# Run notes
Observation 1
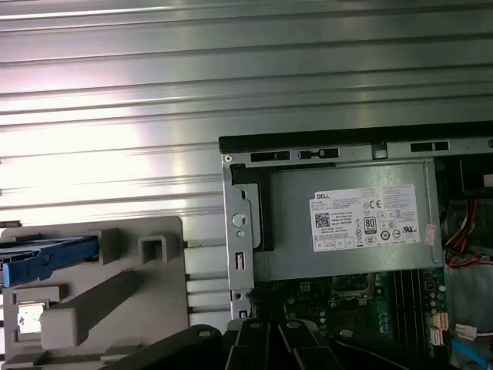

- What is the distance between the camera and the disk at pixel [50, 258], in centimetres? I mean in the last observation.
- 24.7 cm
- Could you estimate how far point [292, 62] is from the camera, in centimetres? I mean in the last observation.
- 38.3 cm
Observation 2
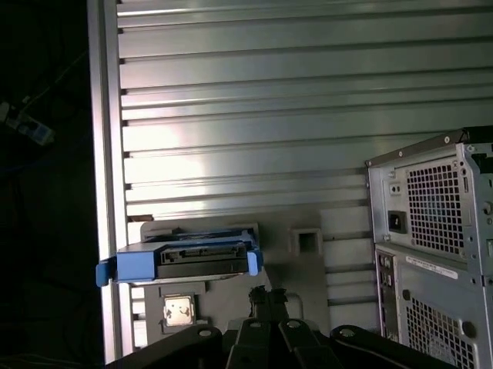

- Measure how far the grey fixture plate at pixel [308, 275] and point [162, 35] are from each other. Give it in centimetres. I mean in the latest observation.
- 35.1 cm
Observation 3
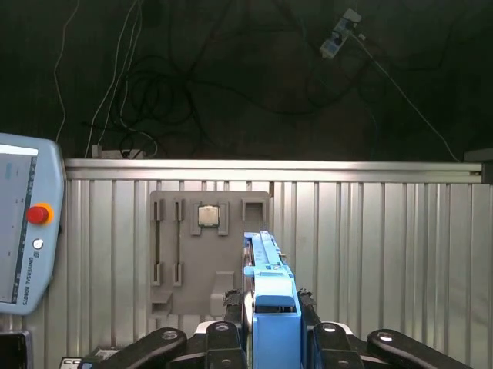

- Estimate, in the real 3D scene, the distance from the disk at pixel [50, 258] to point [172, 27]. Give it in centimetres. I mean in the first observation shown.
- 30.3 cm
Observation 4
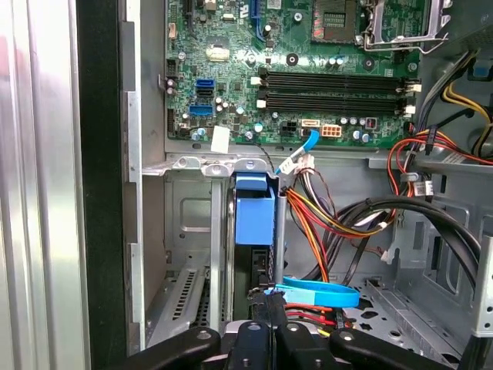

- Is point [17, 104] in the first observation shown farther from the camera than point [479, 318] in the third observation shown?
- No
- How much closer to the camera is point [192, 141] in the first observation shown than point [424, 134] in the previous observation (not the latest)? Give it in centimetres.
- 99.9 cm
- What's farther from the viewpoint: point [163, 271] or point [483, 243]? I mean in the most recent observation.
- Point [163, 271]
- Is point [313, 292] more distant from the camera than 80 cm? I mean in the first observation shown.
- No
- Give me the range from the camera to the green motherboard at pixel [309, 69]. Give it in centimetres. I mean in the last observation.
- 29.5 cm
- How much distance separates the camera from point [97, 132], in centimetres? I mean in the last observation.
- 14.5 cm
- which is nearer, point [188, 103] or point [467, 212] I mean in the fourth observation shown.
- Point [467, 212]
